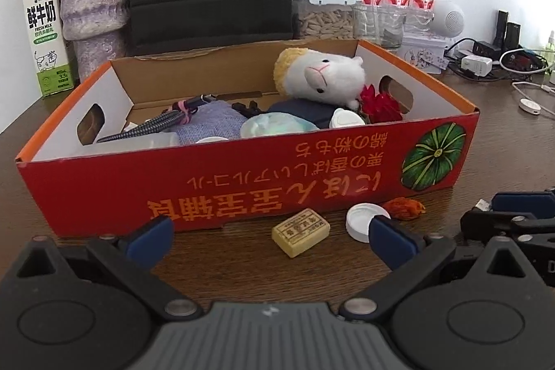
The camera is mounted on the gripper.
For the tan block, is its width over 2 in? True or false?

false

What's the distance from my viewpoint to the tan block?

about 7.2 in

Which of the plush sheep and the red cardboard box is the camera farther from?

the plush sheep

